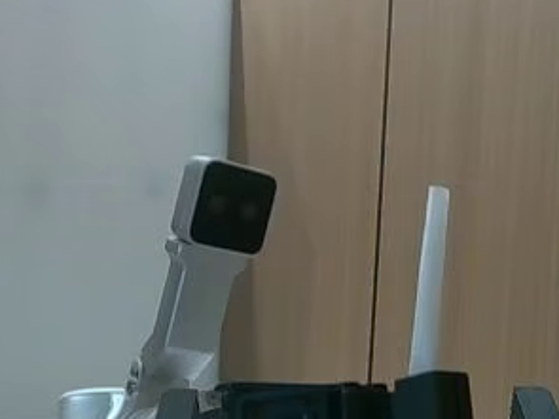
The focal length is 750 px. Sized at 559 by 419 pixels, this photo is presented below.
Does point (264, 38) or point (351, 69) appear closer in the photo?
point (351, 69)

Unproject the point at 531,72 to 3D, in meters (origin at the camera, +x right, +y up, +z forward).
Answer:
(0.196, 0.106, 0.577)

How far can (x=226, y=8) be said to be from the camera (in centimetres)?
104.6

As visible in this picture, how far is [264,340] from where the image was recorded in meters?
0.96

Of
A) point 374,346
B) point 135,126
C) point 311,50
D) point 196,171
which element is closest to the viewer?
point 196,171

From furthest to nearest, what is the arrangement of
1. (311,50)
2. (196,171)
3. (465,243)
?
(311,50) → (465,243) → (196,171)

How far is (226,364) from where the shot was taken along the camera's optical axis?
1.06 metres

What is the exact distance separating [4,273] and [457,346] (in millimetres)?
581

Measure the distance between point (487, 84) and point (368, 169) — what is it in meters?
0.18

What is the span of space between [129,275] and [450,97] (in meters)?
0.53

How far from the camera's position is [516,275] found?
0.58 m

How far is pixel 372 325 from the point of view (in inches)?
29.83

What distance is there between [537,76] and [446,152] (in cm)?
11.4

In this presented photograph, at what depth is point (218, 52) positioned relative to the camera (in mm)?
1047

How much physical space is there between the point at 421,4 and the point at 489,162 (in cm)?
17.4

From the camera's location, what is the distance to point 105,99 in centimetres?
98.0

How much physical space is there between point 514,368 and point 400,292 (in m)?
0.15

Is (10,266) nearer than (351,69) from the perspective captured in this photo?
No

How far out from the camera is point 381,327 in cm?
73.9

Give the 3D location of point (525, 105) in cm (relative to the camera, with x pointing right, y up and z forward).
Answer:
(19.3, 8.1, 58.2)

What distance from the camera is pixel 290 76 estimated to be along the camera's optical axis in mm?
908

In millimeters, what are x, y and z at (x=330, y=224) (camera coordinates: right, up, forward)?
(57, -18, 827)
